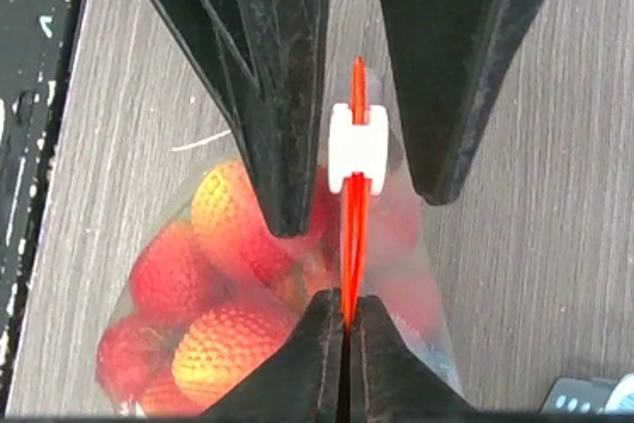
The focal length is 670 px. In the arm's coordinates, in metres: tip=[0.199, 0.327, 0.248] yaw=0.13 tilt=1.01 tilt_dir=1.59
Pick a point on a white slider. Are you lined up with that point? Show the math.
White slider: at (356, 150)
Where the gripper would land if it went straight down: (277, 309)
Offset right in the picture: about -0.005 m, after correcting for the viewing angle (in raw pixels, the point is right of the landing spot)
Offset up in the picture: about 0.027 m
Picture right, in the arm's axes = (cos(yaw), sin(yaw)) = (cos(0.13), sin(0.13)) = (0.992, 0.130)
Picture up, in the arm's axes = (-sin(yaw), cos(yaw)) = (-0.130, 0.992)
Move = offset right * picture right + offset up * picture up = -0.005 * (0.992, 0.130) + 0.027 * (-0.130, 0.992) = (-0.008, 0.026) m
New position = tip + move = (0.199, 0.327) + (-0.008, 0.026) = (0.191, 0.353) m
Distance to move = sqrt((-0.008)^2 + 0.026^2) = 0.027 m
Lined up (within 0.02 m)? 0.027 >= 0.02, so no
